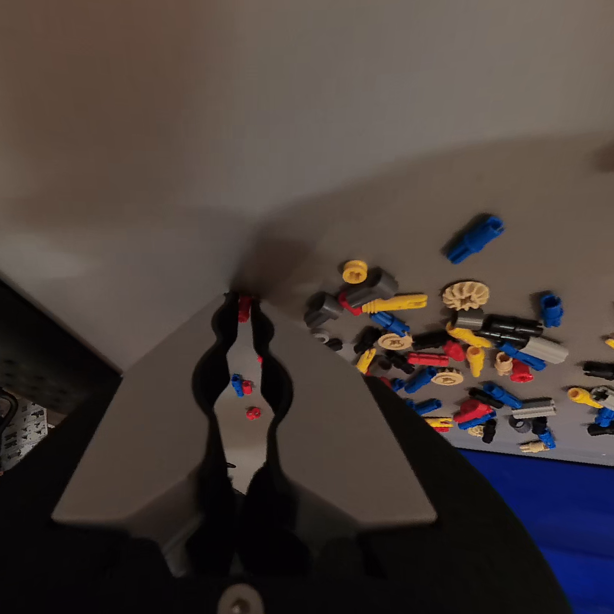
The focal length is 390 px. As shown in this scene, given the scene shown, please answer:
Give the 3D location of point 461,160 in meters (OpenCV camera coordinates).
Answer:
(0.033, -0.032, 0.098)

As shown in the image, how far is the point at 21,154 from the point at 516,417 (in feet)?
0.733

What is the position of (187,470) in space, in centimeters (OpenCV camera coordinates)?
(-2.3, 3.0, 6.6)

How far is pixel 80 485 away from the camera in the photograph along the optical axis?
2.40 inches

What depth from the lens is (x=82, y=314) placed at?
0.584 ft

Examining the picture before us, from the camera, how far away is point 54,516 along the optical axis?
0.055 m

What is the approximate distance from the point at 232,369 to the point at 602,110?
174 millimetres

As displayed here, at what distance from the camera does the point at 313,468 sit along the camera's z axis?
71 millimetres

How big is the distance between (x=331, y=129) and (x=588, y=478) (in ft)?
0.868

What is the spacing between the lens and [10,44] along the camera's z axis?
0.266 ft

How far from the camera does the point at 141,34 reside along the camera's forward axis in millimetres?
79

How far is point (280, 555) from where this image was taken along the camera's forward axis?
0.518ft

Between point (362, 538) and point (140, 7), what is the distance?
10.4cm

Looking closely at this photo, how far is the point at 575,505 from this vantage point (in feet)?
0.788

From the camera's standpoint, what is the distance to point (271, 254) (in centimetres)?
13.0

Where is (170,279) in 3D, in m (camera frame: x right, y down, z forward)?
(-0.055, -0.010, 0.147)

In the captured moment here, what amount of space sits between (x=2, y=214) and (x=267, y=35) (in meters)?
0.112

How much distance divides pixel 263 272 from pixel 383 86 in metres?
0.068
